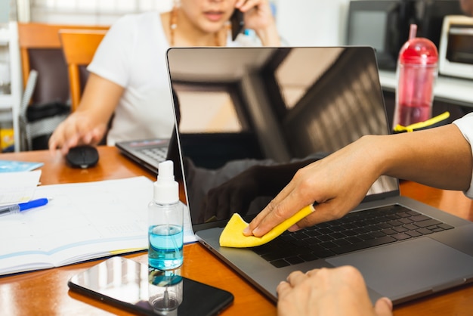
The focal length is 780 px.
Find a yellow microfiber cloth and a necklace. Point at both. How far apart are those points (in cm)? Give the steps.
Yellow microfiber cloth: at (252, 241), depth ≈ 99.8 cm
Necklace: at (175, 26), depth ≈ 190.1 cm
Gap in the image plane ≈ 46.1 cm
Depth gap = 190.1 - 99.8 = 90.3 cm
Straight-line distance = sqrt(gap in the image plane^2 + depth gap^2) = sqrt(46.1^2 + 90.3^2) = 101.4 cm
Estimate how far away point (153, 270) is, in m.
0.954
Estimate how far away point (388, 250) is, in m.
1.006
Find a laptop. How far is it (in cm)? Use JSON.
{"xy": [146, 152], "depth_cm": 141.3}
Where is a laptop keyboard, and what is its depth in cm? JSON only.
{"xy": [349, 235], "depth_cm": 104.6}
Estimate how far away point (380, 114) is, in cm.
126.0
